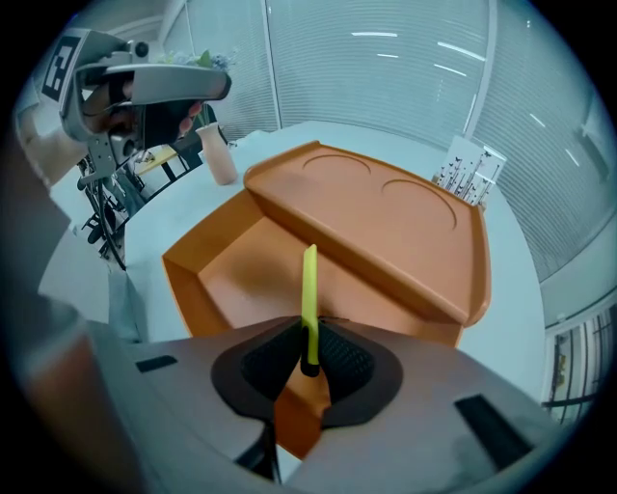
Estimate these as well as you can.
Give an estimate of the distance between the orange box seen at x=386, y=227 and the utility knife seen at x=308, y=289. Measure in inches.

3.2

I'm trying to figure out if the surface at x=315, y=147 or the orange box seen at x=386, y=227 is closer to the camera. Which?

orange box seen at x=386, y=227

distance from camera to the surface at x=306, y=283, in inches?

4.7

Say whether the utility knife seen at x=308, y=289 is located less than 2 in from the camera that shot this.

No.

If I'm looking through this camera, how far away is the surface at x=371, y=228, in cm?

11.0

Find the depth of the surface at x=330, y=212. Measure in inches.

4.8

